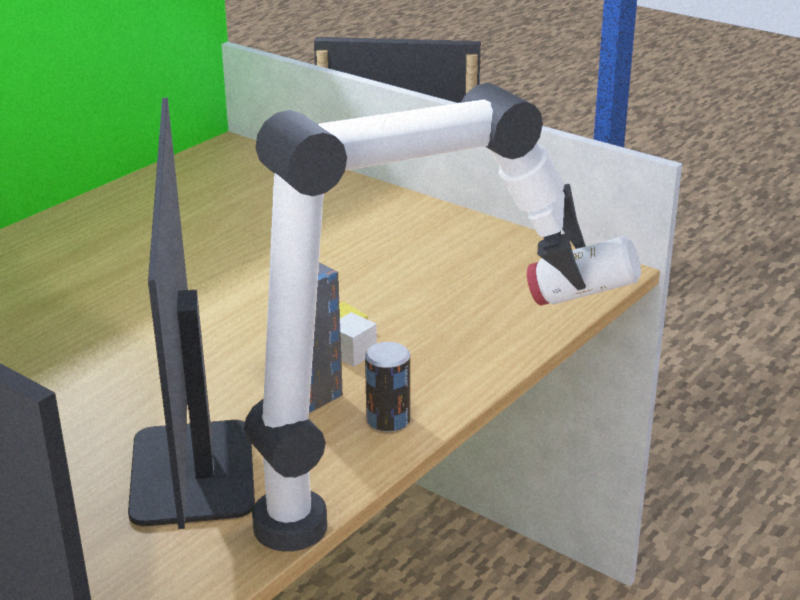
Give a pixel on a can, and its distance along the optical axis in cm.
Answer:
(387, 386), 180.3 cm

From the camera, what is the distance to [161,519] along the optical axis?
1666 mm

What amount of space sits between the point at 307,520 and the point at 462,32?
456.8cm

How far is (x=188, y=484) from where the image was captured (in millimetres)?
1730

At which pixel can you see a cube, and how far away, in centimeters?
[356,338], 198.5 centimeters

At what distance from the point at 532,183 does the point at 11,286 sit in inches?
42.53

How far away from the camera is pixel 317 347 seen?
185.2 centimetres

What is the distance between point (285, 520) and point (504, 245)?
910 millimetres

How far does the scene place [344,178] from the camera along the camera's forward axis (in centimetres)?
263.6

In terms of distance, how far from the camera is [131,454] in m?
1.807

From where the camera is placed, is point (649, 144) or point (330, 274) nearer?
point (330, 274)

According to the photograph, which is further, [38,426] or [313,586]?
[313,586]

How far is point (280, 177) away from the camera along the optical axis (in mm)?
1411

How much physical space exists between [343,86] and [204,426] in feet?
3.571

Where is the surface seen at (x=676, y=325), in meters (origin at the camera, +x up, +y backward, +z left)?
(-0.073, -3.575, -0.790)

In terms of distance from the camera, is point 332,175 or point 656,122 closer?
point 332,175

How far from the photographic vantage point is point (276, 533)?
1.607m

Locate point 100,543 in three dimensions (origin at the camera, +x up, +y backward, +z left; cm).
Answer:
(-31.9, -164.0, 39.2)

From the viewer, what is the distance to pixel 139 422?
1.876 metres
